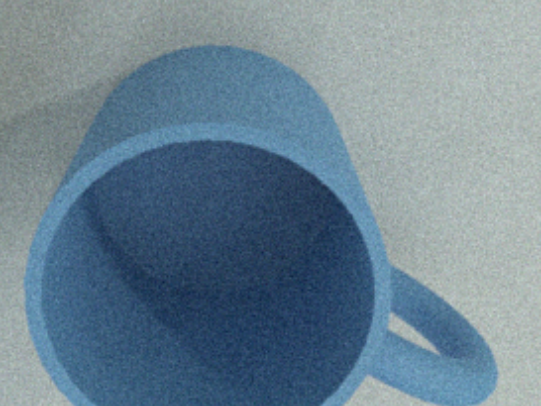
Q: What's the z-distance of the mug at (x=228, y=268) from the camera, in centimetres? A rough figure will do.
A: 26 centimetres
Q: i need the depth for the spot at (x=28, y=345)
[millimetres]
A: 265 millimetres
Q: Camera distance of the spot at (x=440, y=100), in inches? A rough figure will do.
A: 10 inches
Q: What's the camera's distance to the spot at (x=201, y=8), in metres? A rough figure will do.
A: 0.24 metres
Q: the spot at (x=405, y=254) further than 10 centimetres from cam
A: yes
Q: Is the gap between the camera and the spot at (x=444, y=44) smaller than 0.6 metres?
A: yes
